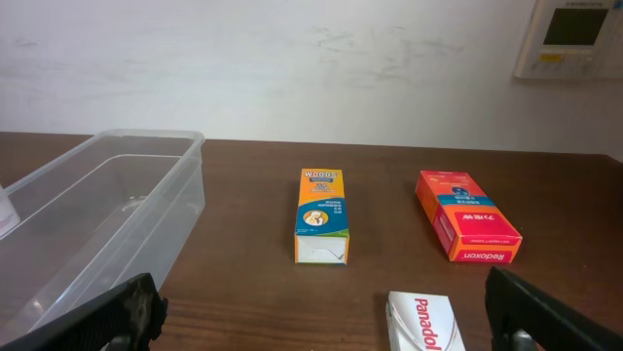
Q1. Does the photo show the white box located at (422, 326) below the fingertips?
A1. yes

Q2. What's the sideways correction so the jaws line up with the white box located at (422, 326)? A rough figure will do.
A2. right by 9 cm

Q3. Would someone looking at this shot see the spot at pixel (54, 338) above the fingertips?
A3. no

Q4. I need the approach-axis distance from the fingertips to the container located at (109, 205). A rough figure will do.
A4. 28 cm

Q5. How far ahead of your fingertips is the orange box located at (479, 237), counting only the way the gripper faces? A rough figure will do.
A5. 20 cm

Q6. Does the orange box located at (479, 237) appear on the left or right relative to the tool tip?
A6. right

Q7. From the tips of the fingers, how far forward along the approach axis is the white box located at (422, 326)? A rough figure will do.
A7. 10 cm

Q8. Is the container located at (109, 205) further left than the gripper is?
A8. yes

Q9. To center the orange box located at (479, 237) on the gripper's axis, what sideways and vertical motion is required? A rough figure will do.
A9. right by 18 cm; down by 12 cm

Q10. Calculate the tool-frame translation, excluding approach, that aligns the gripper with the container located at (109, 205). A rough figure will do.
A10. left by 26 cm; down by 13 cm

